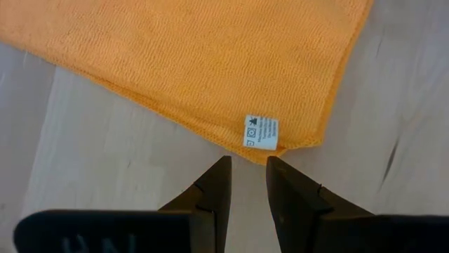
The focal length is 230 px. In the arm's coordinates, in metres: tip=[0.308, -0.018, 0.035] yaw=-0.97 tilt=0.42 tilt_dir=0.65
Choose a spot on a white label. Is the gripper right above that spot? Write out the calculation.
White label: at (261, 133)
Where the gripper would land: (243, 161)
Offset right in the image ≈ 0.011 m
Offset up in the image ≈ 0.018 m
Image right, in the arm's axes = (cos(yaw), sin(yaw)) = (cos(-0.97), sin(-0.97)) = (0.565, -0.825)
Image up, in the arm's axes = (-sin(yaw), cos(yaw)) = (0.825, 0.565)
Move = offset right × image right + offset up × image up = 0.011 × (0.565, -0.825) + 0.018 × (0.825, 0.565) = (0.021, 0.001) m
Goal = tip + move = (0.308, -0.018) + (0.021, 0.001) = (0.329, -0.017) m
Distance to move = √(0.021² + 0.001²) = 0.021 m
Lined up (within 0.02 m)? 0.021 ≥ 0.02, so no
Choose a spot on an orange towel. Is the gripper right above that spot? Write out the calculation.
Orange towel: at (214, 60)
Where the gripper would land: (243, 161)
Offset right in the image ≈ -0.019 m
Offset up in the image ≈ 0.068 m
Image right, in the arm's axes = (cos(yaw), sin(yaw)) = (cos(-0.97), sin(-0.97)) = (0.565, -0.825)
Image up, in the arm's axes = (-sin(yaw), cos(yaw)) = (0.825, 0.565)
Move = offset right × image right + offset up × image up = -0.019 × (0.565, -0.825) + 0.068 × (0.825, 0.565) = (0.045, 0.054) m
Goal = tip + move = (0.308, -0.018) + (0.045, 0.054) = (0.353, 0.036) m
Distance to move = √(0.045² + 0.054²) = 0.070 m
Lined up (within 0.02 m)? 0.070 ≥ 0.02, so no
